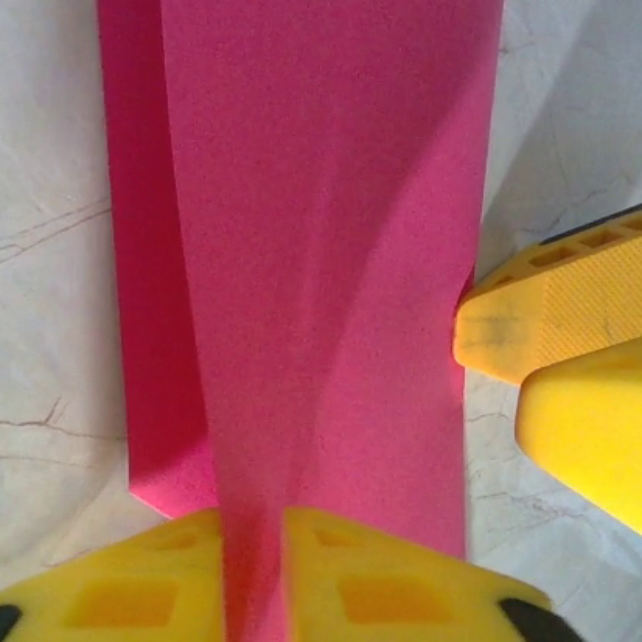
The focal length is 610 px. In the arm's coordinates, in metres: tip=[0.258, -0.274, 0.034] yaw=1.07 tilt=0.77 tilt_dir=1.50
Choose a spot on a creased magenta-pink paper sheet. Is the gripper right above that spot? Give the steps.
Creased magenta-pink paper sheet: at (319, 87)
Spot straight below the gripper: (203, 508)
Error right in the picture ≈ 0.025 m
Error up in the picture ≈ 0.071 m
Picture right, in the arm's axes = (cos(yaw), sin(yaw)) = (cos(1.07), sin(1.07)) = (0.480, 0.877)
Picture up, in the arm's axes = (-sin(yaw), cos(yaw)) = (-0.877, 0.480)
Move = error right × picture right + error up × picture up = 0.025 × (0.480, 0.877) + 0.071 × (-0.877, 0.480) = (-0.050, 0.056) m
Goal = tip + move = (0.258, -0.274) + (-0.050, 0.056) = (0.208, -0.218) m
Length of the move = √((-0.050)² + 0.056²) = 0.075 m
Lined up (within 0.02 m)? 0.075 ≥ 0.02, so no
